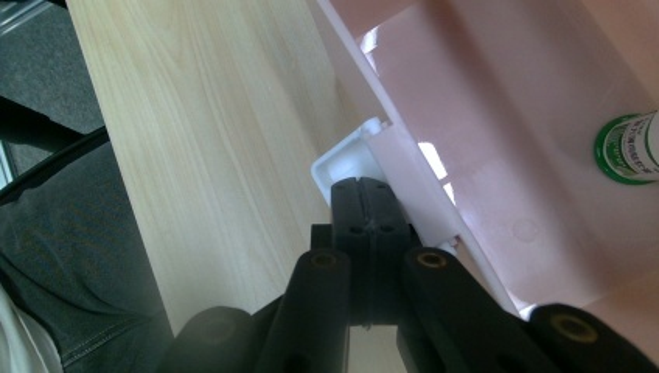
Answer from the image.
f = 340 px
[request] how far away is the green-ringed bottle label @ column 633, row 146 from the camera in this shot
[mm] Just the number.
[reply] 168
[request] If I'm looking through this camera, how far away is point column 463, row 303, in mm? Just the number.
[reply] 60
[request] From where this photo was taken, how far away is point column 613, row 306, in mm? Just the number.
[reply] 184
[request] How far back is point column 92, row 229 relative to point column 428, row 154, as seen by the camera, in mm? Just the number.
[reply] 112
[request] I'm trying to figure out how much farther back point column 106, row 204 is than point column 564, row 115. Any idea, in mm? Just the number.
[reply] 125
[request] From the camera, how far is point column 622, row 215, in mm? Just the number.
[reply] 185
